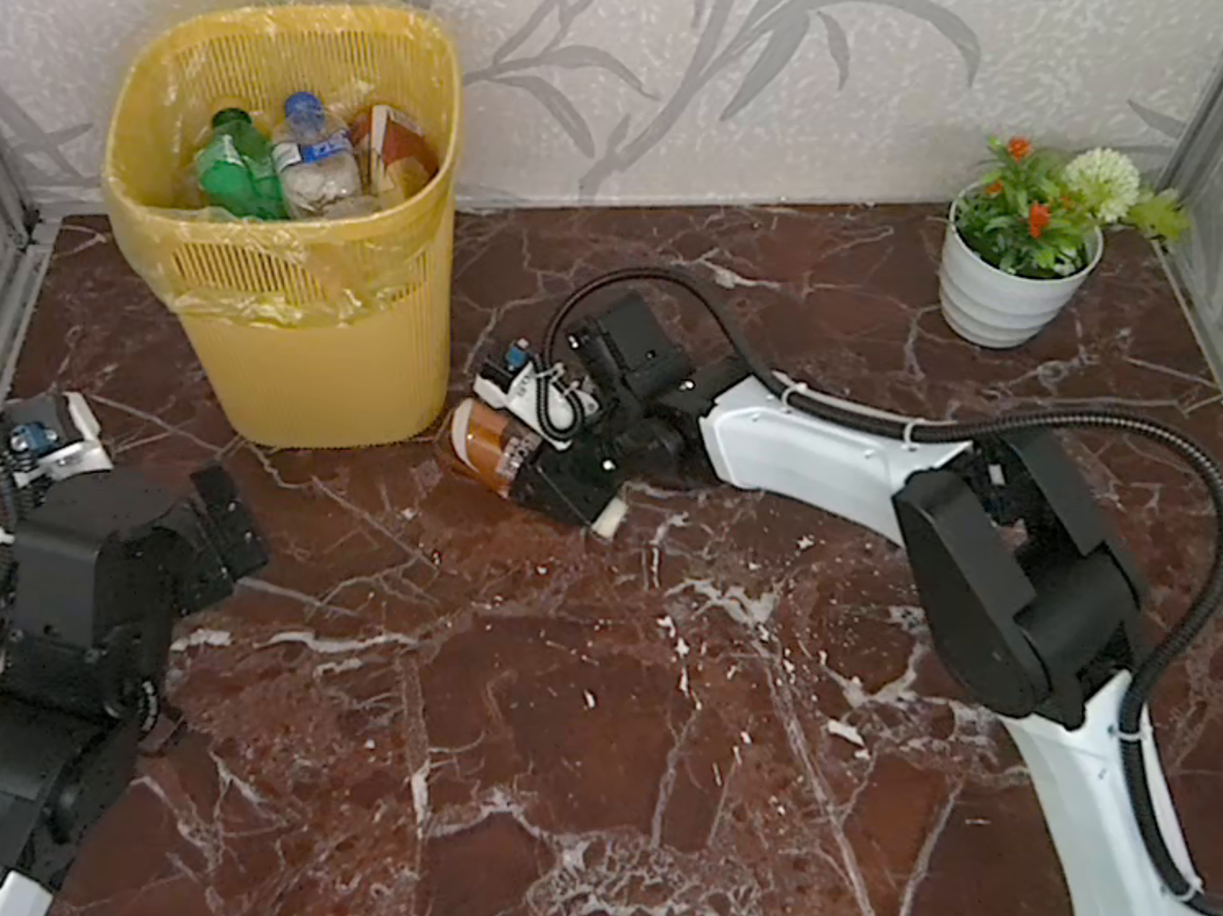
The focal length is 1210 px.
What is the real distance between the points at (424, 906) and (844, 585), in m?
0.402
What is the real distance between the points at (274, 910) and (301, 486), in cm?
33.3
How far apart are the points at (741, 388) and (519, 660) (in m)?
0.312
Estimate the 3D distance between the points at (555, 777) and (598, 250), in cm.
52.0
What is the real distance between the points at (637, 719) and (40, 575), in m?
0.513
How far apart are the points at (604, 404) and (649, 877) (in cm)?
34.0
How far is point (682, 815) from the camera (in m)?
0.860
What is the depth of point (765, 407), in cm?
73.0
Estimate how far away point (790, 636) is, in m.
0.944
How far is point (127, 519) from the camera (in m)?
0.538
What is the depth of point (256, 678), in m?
0.922
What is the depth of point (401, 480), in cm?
103.4
